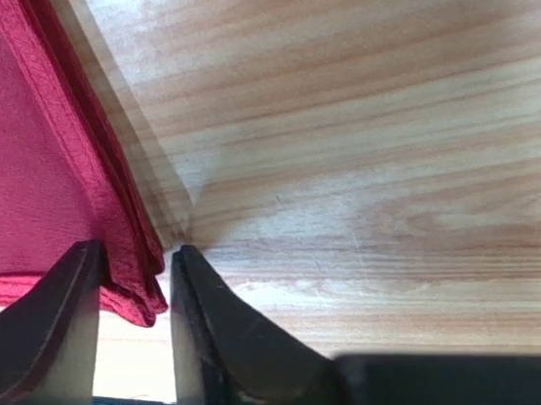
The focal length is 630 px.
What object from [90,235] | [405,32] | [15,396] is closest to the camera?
[15,396]

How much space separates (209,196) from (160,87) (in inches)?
1.13

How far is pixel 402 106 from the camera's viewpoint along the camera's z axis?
4.48 inches

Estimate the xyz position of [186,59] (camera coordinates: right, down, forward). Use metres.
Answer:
(-0.016, -0.026, 0.114)

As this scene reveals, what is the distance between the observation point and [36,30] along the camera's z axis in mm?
110

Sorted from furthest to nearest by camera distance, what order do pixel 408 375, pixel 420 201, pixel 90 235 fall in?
1. pixel 90 235
2. pixel 420 201
3. pixel 408 375

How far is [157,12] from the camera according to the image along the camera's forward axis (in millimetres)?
108

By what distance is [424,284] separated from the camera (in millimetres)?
144

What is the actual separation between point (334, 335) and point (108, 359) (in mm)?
77

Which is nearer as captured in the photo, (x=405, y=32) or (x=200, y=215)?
(x=405, y=32)

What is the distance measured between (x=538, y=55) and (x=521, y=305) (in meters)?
0.06

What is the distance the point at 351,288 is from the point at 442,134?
1.84 inches

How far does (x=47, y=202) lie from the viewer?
5.69 inches

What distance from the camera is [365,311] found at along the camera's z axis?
0.15 metres

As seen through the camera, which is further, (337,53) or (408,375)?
(337,53)

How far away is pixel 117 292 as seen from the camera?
15.4 centimetres

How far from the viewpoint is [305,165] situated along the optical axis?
127mm

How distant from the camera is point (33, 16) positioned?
109 millimetres

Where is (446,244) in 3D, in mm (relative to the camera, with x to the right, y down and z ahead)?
(34, 8, 134)

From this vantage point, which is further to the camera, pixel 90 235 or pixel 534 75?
pixel 90 235

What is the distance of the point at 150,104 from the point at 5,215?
0.06 meters

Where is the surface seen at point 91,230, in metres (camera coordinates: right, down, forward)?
(-0.043, 0.007, 0.147)
